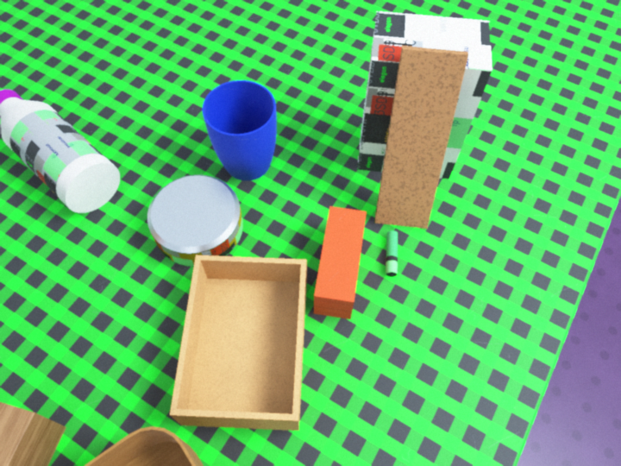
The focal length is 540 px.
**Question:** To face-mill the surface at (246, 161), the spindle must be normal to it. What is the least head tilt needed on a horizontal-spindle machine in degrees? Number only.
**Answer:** 6

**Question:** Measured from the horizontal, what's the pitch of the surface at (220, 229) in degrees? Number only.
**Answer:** 1

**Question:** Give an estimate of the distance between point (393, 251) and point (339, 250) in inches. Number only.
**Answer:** 2.5

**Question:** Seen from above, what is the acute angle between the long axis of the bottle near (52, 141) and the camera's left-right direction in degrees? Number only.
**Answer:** 43

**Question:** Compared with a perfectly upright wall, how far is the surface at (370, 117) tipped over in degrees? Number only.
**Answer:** 0

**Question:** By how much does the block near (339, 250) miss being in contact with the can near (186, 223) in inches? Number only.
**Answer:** 3.2

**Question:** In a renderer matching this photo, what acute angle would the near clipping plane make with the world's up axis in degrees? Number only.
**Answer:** 61

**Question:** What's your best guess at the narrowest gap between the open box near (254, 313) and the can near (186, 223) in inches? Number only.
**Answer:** 0.3

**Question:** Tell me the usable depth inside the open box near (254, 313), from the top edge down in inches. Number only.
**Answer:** 1.5

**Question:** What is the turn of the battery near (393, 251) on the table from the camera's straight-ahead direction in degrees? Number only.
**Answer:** 5

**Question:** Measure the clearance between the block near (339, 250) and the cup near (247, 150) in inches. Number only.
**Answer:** 3.3

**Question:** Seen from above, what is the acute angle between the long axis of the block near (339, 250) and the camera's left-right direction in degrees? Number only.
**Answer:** 81

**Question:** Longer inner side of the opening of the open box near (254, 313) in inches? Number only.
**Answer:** 4.9

